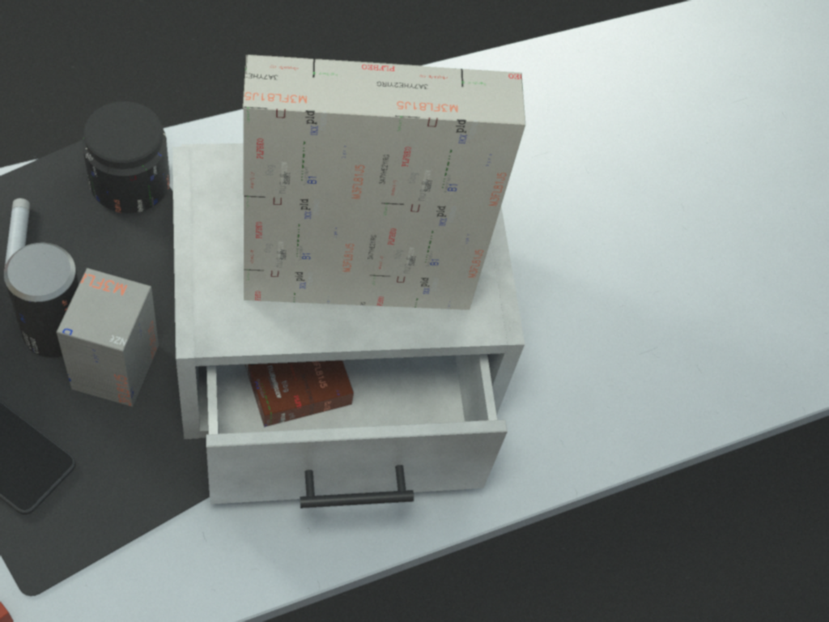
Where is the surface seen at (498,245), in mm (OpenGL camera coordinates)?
(81, 63, -1217)

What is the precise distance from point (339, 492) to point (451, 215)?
12.97 inches

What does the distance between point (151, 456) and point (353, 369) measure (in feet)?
0.722

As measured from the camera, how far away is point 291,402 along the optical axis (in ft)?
4.089

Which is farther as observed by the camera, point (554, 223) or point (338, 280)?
point (554, 223)

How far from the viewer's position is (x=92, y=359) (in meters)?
1.205

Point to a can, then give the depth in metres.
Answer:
(40, 294), 1.191 metres

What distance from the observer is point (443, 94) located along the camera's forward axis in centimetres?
94.5

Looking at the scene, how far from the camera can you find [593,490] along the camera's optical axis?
129.1 centimetres

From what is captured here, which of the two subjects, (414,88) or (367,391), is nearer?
(414,88)

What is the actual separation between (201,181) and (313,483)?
30.8 cm

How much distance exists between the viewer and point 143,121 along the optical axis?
1.338 m

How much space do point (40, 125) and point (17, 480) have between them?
125.3 cm

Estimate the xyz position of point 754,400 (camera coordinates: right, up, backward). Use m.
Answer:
(0.367, -0.097, -1.366)

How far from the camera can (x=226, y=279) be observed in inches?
45.84

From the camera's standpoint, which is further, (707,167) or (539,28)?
(539,28)

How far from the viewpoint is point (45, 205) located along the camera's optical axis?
4.540 ft

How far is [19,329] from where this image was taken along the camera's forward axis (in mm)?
1305
